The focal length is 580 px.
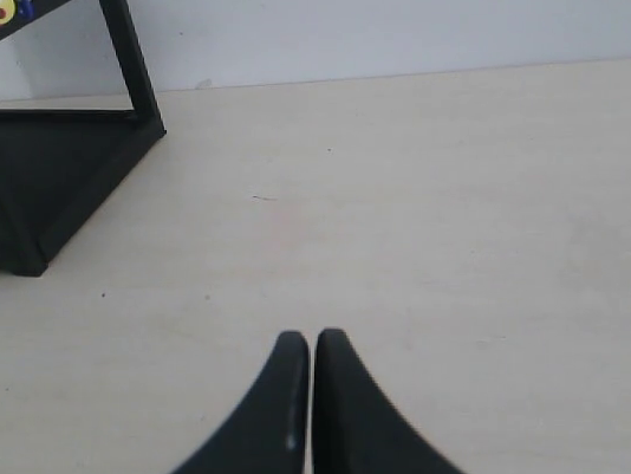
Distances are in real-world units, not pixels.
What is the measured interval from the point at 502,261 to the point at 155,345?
23.5cm

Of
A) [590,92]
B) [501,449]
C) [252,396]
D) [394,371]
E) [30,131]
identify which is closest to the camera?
[252,396]

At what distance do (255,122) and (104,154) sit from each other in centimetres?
15.4

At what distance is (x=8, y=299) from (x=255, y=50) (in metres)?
0.380

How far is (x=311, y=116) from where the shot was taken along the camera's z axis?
0.607 meters

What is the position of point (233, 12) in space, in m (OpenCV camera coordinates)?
(-0.090, -0.246, 0.634)

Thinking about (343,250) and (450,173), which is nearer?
(343,250)

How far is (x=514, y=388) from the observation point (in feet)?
1.041

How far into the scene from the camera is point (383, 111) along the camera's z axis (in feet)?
1.951

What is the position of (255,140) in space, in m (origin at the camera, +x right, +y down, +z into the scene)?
(-0.060, -0.097, 0.578)

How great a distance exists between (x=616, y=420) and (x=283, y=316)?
194mm

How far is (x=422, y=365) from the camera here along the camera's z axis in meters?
0.335

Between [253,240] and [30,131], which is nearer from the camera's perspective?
[253,240]

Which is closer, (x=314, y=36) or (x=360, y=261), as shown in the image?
(x=360, y=261)

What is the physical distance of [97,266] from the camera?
0.444m

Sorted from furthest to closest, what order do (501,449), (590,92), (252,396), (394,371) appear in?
(590,92), (394,371), (501,449), (252,396)

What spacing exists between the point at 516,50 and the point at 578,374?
422 millimetres

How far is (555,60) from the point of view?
2.074 feet

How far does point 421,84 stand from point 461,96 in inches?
2.12

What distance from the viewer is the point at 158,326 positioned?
38.4 cm

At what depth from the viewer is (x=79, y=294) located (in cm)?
42.0

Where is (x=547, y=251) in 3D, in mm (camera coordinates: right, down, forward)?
(158, 10, 399)

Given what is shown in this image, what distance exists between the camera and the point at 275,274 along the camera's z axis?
412 mm
